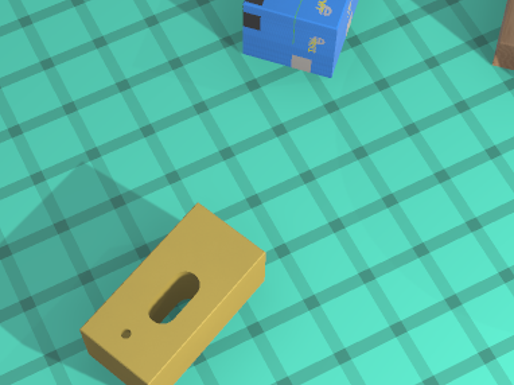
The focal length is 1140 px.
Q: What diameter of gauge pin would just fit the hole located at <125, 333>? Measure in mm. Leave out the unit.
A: 5
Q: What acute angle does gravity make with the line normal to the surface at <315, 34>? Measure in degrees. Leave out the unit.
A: 90
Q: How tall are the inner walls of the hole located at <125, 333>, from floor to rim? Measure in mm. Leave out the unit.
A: 4
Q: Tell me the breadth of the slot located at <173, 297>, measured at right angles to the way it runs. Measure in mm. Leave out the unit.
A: 15
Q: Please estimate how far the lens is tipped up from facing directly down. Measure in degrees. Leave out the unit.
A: 27
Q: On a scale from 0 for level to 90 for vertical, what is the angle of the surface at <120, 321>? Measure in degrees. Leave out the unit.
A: 0
